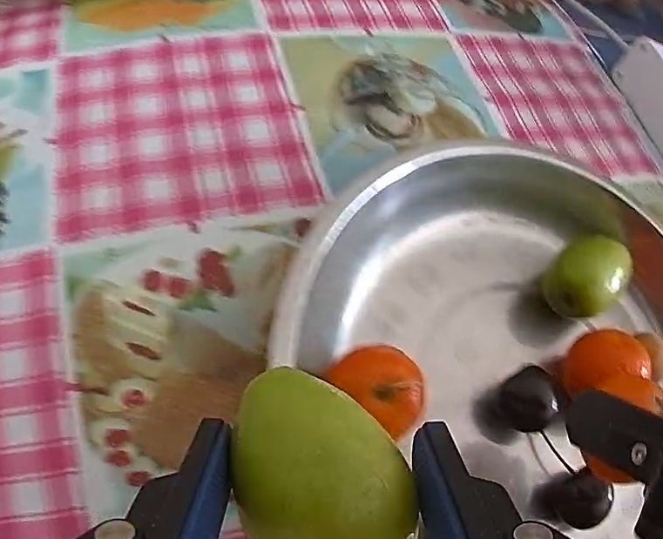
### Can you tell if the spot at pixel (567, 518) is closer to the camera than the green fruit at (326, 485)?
no

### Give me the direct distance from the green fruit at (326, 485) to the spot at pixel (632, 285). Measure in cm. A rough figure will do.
about 23 cm

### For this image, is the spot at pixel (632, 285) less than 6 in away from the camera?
no

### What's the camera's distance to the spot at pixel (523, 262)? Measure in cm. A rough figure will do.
about 25 cm

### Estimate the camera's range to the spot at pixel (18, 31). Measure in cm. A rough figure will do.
about 26 cm

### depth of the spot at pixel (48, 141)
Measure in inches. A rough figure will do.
about 9 in

